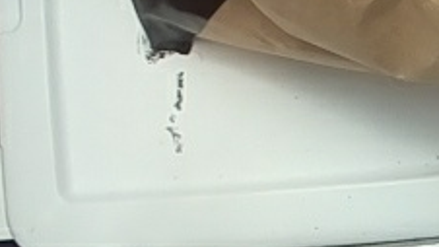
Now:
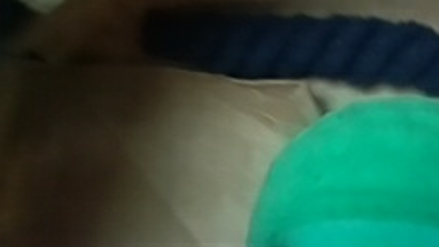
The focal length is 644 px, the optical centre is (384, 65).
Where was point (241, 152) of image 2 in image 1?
out of view
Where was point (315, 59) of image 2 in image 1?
out of view
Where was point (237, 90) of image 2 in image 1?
out of view
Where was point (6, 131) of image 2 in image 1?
out of view
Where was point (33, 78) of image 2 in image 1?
out of view
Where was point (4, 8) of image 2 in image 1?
out of view
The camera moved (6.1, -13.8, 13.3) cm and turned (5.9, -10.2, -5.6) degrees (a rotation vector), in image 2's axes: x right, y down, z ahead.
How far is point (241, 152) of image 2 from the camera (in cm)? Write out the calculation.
Same point in image 1: out of view, so can't triangulate
Depth by eye ≈ 17.7 cm
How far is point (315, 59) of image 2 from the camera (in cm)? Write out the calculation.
Same point in image 1: out of view, so can't triangulate
Depth by eye ≈ 16.6 cm
